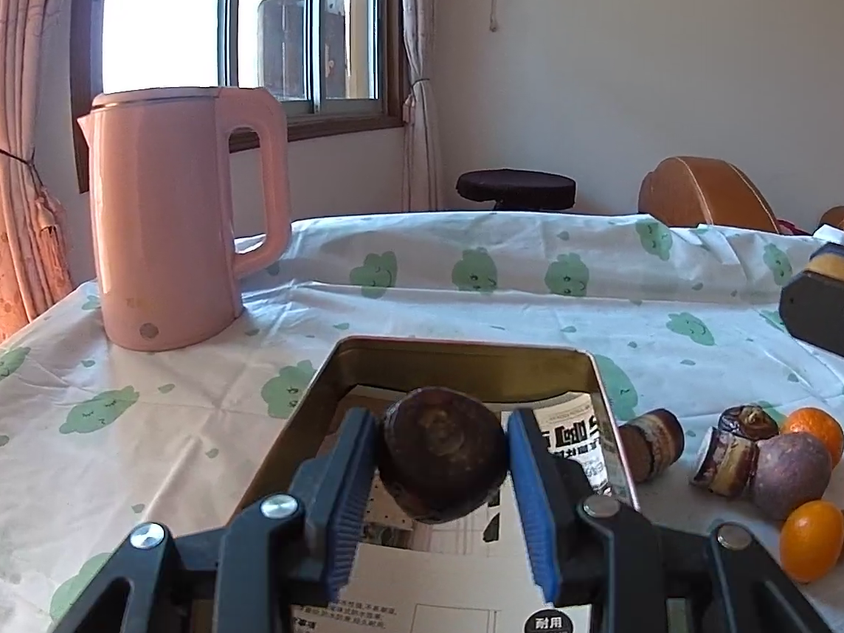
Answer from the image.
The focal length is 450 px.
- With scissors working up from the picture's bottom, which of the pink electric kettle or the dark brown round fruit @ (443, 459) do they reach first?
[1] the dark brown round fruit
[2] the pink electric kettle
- 1
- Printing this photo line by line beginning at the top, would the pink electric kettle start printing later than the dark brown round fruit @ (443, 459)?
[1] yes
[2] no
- 2
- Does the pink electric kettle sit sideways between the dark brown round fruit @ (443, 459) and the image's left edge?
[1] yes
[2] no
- 1
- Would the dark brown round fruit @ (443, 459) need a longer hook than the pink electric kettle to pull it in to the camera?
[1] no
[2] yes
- 1
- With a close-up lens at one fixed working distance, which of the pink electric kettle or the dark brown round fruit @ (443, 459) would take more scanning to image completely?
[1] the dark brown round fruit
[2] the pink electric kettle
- 2
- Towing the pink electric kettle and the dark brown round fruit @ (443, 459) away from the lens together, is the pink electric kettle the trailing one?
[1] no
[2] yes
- 1
